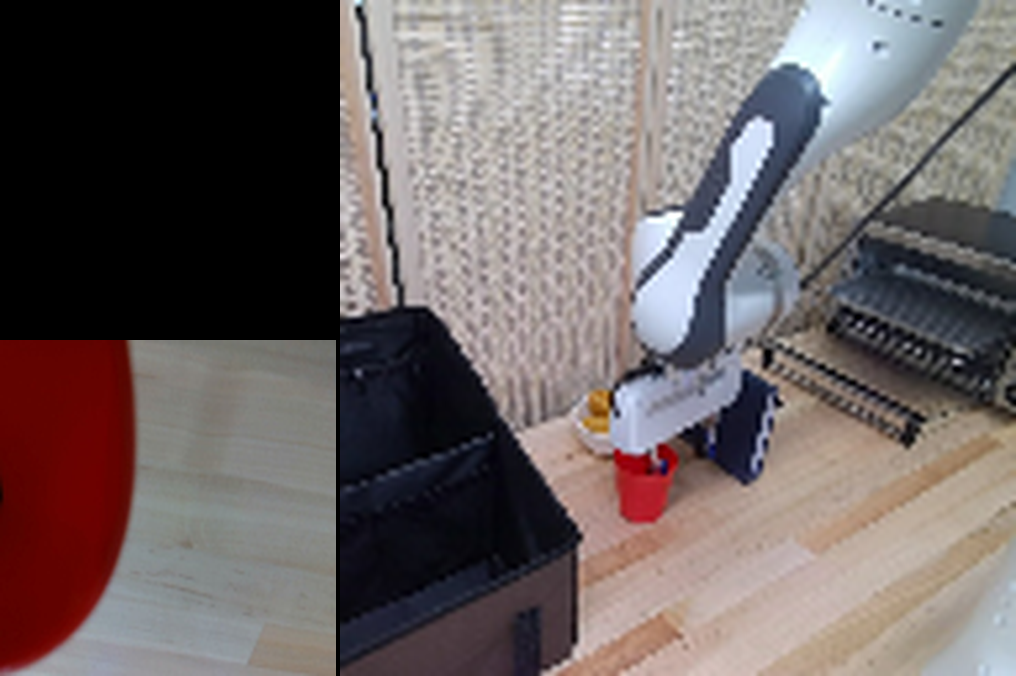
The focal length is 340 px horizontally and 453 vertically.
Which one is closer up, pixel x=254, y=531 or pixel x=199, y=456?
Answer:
Pixel x=199, y=456
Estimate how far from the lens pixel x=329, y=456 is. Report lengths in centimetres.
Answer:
13.7 cm
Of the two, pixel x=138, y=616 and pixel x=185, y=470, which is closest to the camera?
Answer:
Pixel x=185, y=470
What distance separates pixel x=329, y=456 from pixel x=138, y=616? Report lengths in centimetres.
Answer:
11.9 cm
